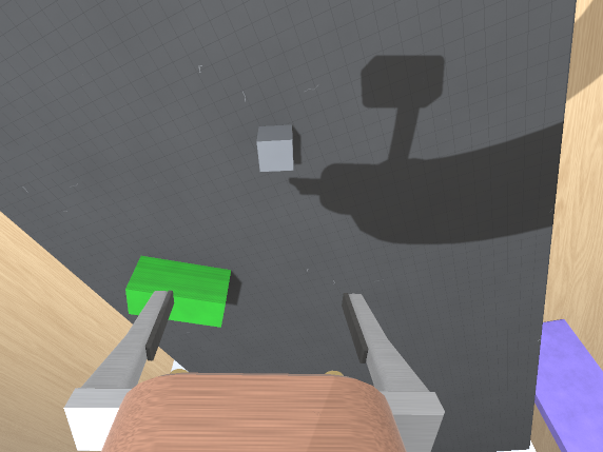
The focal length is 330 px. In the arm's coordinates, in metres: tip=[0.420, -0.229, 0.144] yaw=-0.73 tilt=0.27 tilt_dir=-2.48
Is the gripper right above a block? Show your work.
Block: pixel (275, 148)
Where the gripper would land: (273, 104)
Gap right in the picture ~ 0.004 m
Gap up in the picture ~ -0.025 m
Picture right, in the arm's axes = (cos(yaw), sin(yaw)) = (cos(-0.73), sin(-0.73)) = (0.745, -0.667)
Picture up, in the arm's axes = (-sin(yaw), cos(yaw)) = (0.667, 0.745)
Move = gap right * picture right + gap up * picture up = 0.004 * (0.745, -0.667) + (-0.025) * (0.667, 0.745) = (-0.014, -0.021) m
Goal = tip + move = (0.420, -0.229) + (-0.014, -0.021) = (0.406, -0.250) m
Length of the move = sqrt((-0.014)**2 + (-0.021)**2) = 0.025 m
Lined up (within 0.02 m)? 0.025 >= 0.02, so no
